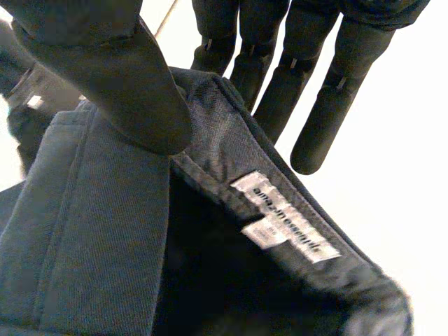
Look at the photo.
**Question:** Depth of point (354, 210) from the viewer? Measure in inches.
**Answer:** Point (354, 210) sits about 24.8 in away.

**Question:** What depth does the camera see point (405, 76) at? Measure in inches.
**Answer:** 23.4 in, roughly.

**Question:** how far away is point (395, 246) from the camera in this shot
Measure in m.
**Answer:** It's about 0.591 m away.

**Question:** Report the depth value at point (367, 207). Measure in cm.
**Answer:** Point (367, 207) sits about 61.6 cm away.

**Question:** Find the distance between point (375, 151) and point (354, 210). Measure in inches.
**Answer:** Looks like 5.7 in.

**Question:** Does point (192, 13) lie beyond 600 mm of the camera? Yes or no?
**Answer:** yes

